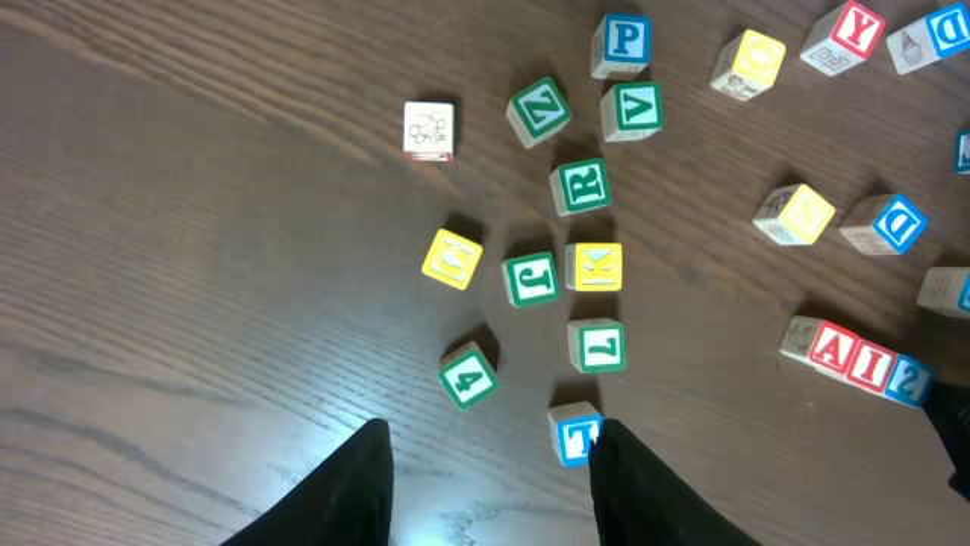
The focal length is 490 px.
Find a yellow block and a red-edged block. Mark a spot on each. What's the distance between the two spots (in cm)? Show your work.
Yellow block: pixel (449, 263), depth ≈ 30.6 cm
Red-edged block: pixel (873, 361), depth ≈ 32.7 cm
Offset across the image ≈ 29.0 cm
Depth offset = 32.7 - 30.6 = 2.1 cm
Distance = √(offset across the image² + depth offset²) = √(29.0² + 2.1²) = 29.1 cm
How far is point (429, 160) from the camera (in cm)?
33.0
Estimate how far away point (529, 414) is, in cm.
34.3
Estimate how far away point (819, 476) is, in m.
0.359
